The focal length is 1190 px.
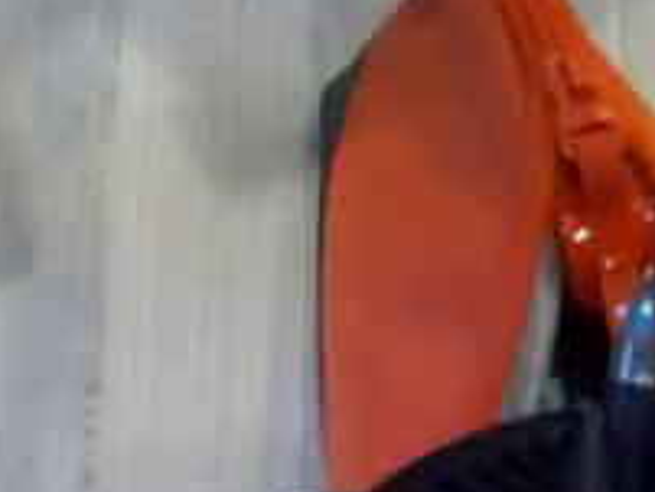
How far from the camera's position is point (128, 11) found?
0.32m

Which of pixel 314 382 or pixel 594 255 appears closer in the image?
pixel 594 255

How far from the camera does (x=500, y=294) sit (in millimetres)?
215

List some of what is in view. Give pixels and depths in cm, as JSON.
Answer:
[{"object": "bag", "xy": [431, 203], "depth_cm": 23.7}]

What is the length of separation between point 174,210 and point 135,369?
40 millimetres

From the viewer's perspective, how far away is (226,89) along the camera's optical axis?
12.53 inches

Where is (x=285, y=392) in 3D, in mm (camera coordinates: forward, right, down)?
(296, -10, 35)

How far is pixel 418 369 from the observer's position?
0.727 feet

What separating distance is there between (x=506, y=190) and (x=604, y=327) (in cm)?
3.2

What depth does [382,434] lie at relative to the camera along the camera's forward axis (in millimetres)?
222

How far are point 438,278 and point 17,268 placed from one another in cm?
11.7

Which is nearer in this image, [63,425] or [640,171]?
[640,171]

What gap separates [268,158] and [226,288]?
35mm

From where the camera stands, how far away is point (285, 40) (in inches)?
12.69

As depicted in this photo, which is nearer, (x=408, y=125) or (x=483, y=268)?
(x=483, y=268)

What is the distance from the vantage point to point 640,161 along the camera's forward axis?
21.1cm

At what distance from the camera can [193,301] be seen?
30.3 centimetres

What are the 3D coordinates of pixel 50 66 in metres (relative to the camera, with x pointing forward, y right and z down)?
(0.320, -0.065, -0.043)
